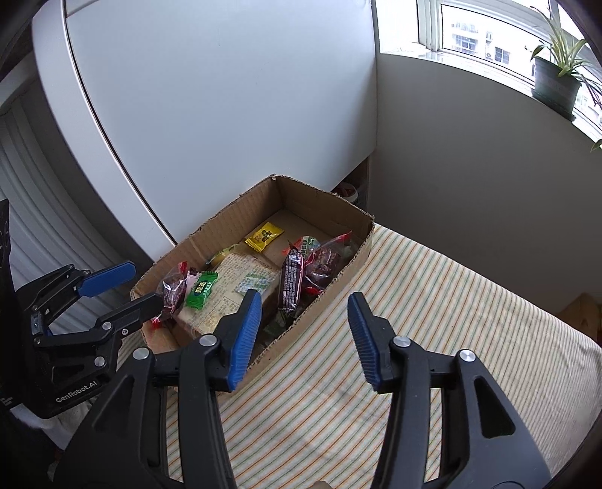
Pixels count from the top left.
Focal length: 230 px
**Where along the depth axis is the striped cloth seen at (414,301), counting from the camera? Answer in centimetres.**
23.2

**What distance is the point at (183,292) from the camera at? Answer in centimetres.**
23.1

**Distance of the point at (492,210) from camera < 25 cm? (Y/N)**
N.

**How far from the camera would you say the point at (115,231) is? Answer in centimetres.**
30.6

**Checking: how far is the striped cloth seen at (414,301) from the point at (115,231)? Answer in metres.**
0.465

